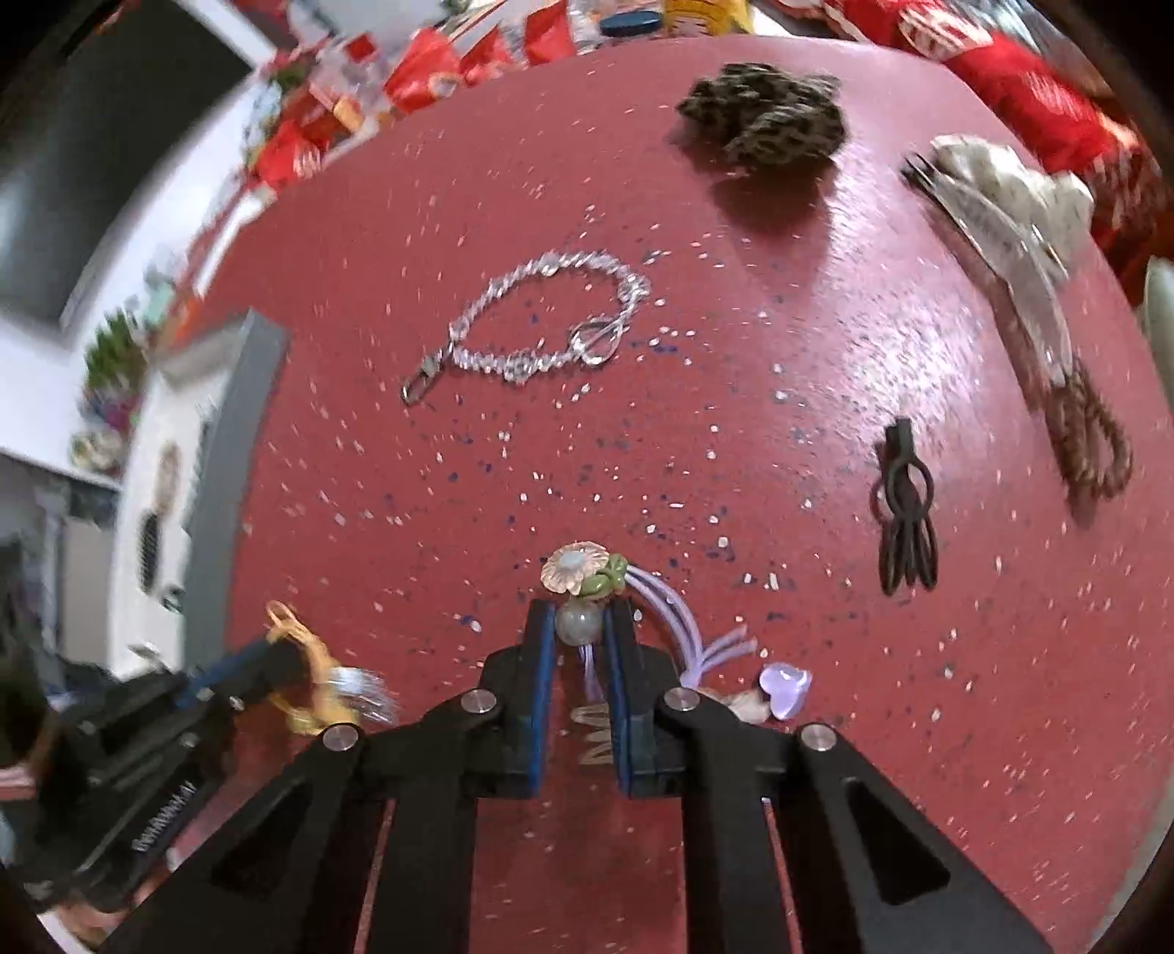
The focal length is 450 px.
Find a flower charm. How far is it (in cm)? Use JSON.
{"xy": [572, 561], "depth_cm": 13.2}
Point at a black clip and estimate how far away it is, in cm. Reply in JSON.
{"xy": [907, 541], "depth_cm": 11.1}
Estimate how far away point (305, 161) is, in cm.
142.1
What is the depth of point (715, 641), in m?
0.125
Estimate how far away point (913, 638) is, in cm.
10.5
